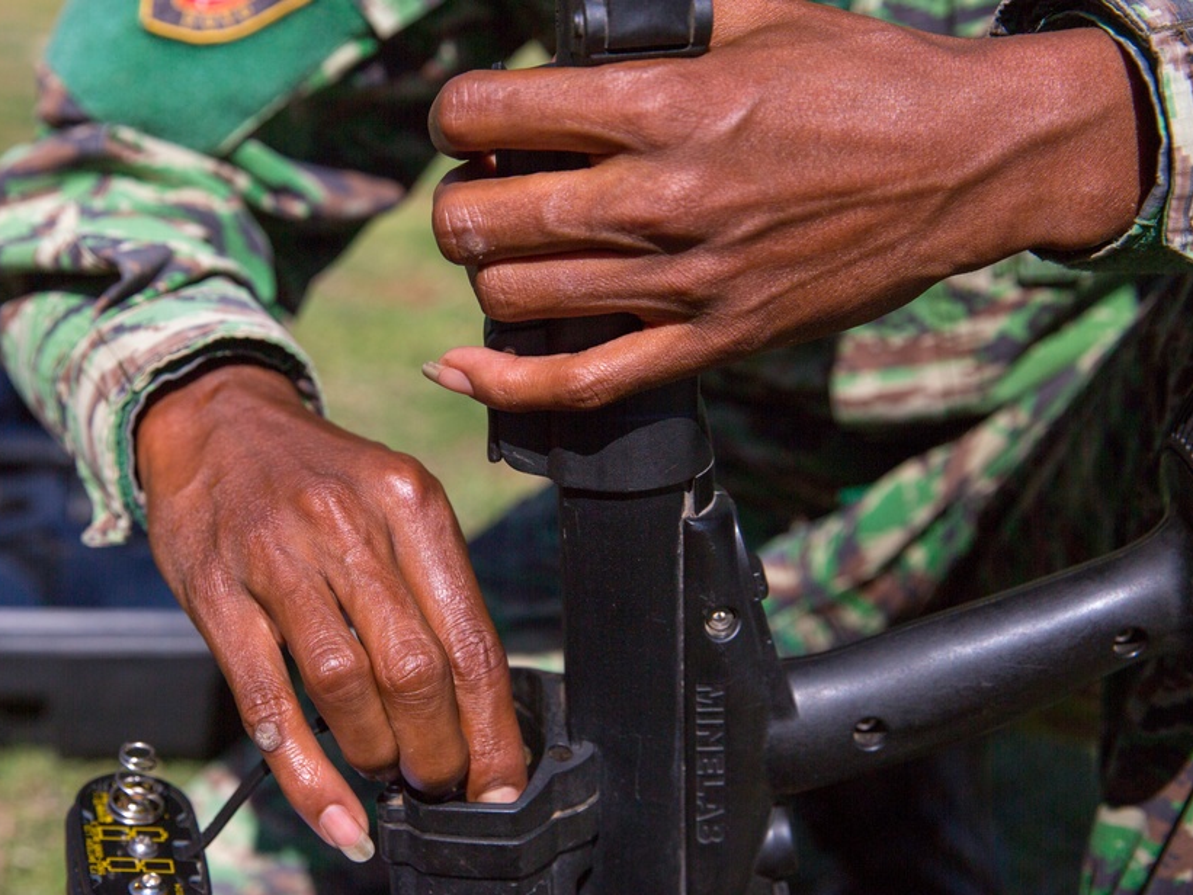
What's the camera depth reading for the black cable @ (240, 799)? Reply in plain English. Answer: I'd estimate 920 mm.
